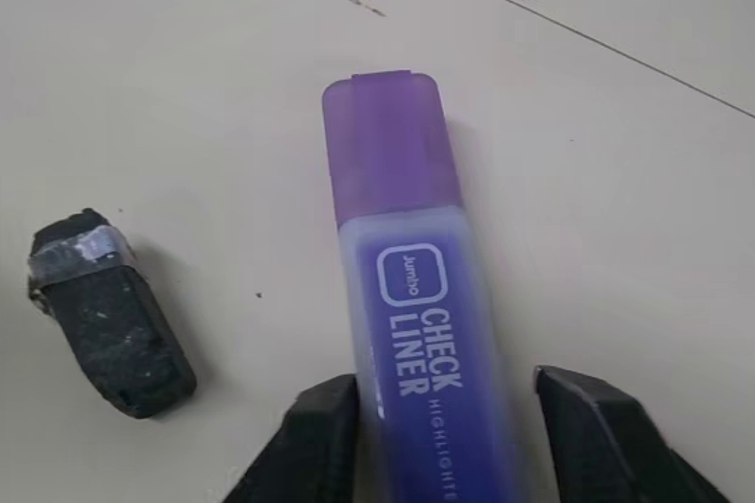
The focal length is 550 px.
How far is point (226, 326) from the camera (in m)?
0.114
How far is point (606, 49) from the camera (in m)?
0.146
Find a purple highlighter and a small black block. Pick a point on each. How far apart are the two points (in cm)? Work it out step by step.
Purple highlighter: pixel (412, 319), depth ≈ 9.7 cm
Small black block: pixel (110, 334), depth ≈ 9.9 cm
Difference in the image plane ≈ 5.5 cm
Depth difference = 9.9 - 9.7 = 0.2 cm
Distance = sqrt(difference in the image plane^2 + depth difference^2) = sqrt(5.5^2 + 0.2^2) = 5.5 cm
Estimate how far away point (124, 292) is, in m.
0.101
